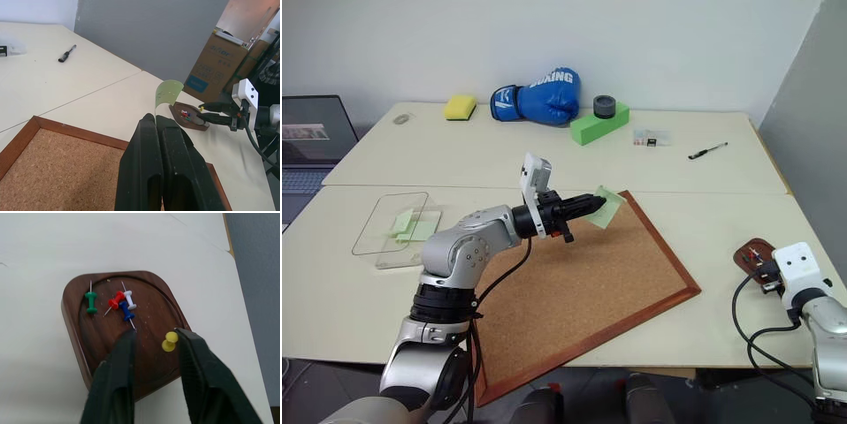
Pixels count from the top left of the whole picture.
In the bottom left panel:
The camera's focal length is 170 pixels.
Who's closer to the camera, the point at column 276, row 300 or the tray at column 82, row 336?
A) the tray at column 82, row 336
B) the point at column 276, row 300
A) the tray at column 82, row 336

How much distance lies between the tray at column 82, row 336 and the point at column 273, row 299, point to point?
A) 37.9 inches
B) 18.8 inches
B) 18.8 inches

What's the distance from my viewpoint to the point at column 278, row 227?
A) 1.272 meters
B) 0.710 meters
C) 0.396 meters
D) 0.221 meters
C) 0.396 meters

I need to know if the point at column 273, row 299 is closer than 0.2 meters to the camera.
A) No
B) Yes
A) No

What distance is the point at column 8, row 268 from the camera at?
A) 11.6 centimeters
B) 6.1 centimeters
A) 11.6 centimeters

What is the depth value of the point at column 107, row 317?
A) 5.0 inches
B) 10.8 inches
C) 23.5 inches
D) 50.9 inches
A) 5.0 inches

